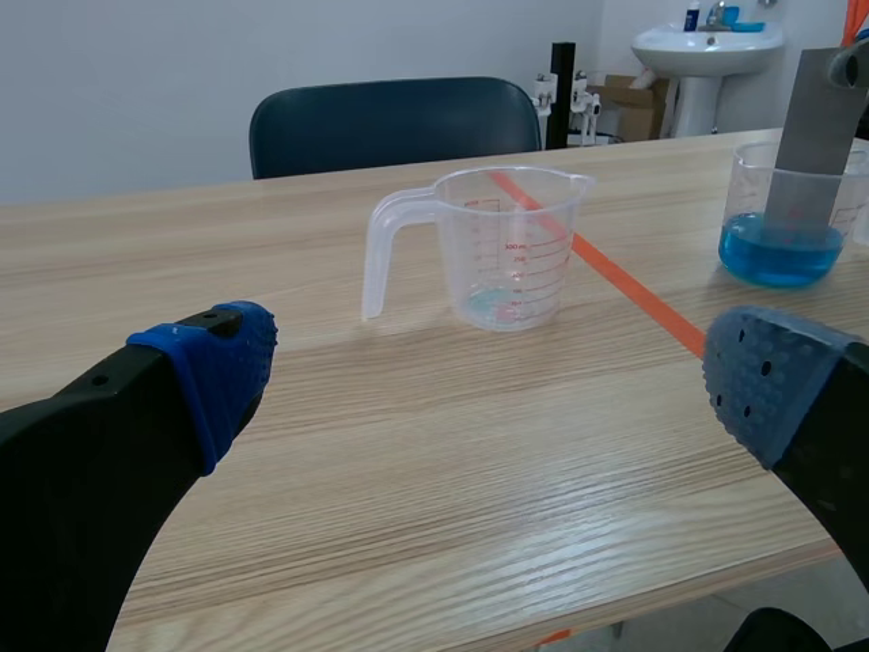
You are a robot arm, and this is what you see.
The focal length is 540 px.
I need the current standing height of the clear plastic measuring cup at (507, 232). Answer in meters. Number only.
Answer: 0.087
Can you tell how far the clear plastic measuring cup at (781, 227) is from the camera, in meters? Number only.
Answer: 0.358
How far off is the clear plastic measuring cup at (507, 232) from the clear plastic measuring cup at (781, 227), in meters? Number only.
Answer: 0.206
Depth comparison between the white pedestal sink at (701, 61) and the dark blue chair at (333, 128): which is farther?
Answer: white pedestal sink
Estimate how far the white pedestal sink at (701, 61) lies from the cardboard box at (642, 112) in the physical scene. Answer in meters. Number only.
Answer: 0.345
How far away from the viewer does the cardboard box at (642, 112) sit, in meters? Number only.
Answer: 2.447
